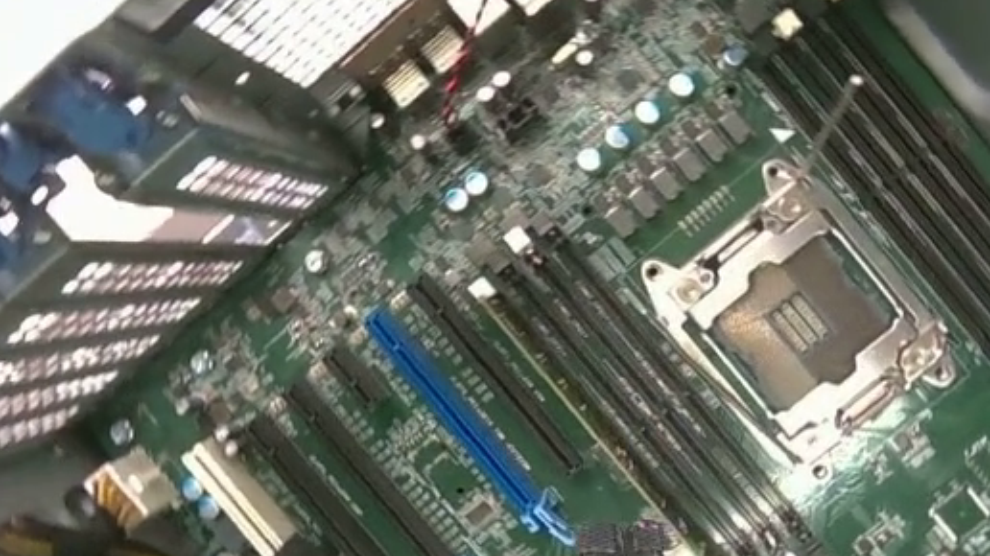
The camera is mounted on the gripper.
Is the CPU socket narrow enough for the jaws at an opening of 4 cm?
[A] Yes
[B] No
B

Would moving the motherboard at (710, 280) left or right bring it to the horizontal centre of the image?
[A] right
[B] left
B

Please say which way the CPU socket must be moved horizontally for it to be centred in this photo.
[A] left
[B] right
A

